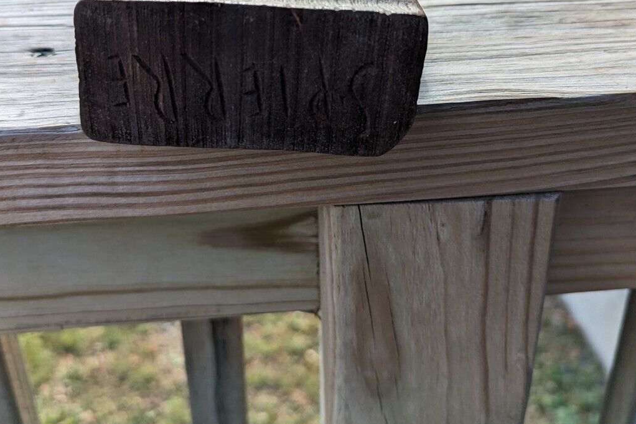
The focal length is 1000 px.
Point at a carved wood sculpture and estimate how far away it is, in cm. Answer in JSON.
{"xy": [257, 34], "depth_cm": 34.1}
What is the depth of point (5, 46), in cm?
45.1
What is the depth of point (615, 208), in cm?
44.5
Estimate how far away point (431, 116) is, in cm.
38.5
